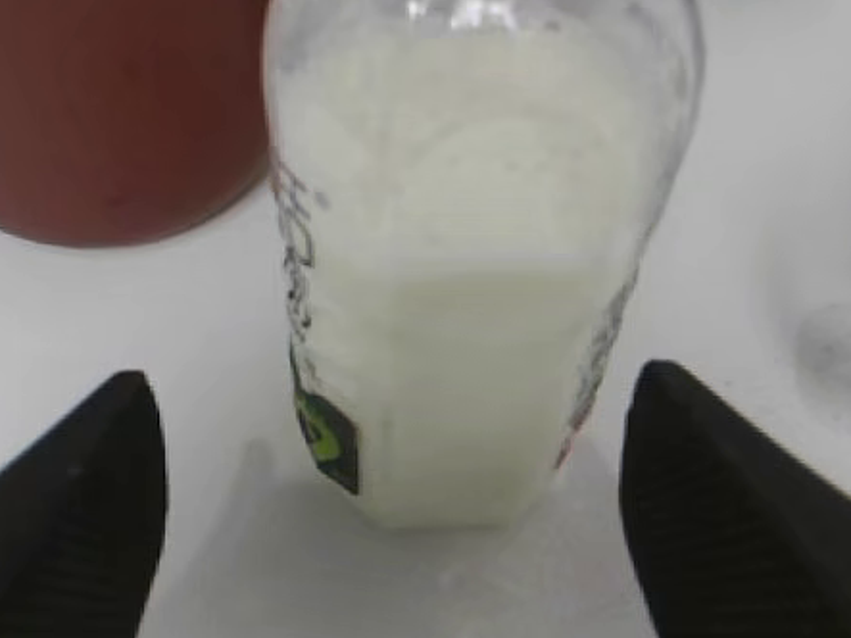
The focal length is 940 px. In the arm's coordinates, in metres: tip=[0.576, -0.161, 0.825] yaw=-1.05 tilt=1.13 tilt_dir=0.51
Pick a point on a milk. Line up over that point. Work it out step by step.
Milk: pixel (475, 237)
Going straight down, the gripper lands at: (388, 608)
Error right in the image ≈ 0.008 m
Error up in the image ≈ 0.012 m
Image right, in the arm's axes = (cos(yaw), sin(yaw)) = (cos(-1.05), sin(-1.05)) = (0.498, -0.867)
Image up, in the arm's axes = (-sin(yaw), cos(yaw)) = (0.867, 0.498)
Move = error right * image right + error up * image up = 0.008 * (0.498, -0.867) + 0.012 * (0.867, 0.498) = (0.014, -0.001) m
Target = tip + move = (0.576, -0.161) + (0.014, -0.001) = (0.590, -0.162) m
Distance to move = sqrt(0.014^2 + (-0.001)^2) = 0.014 m
Lined up before moving (within 0.02 m)? 0.014 < 0.02, so yes
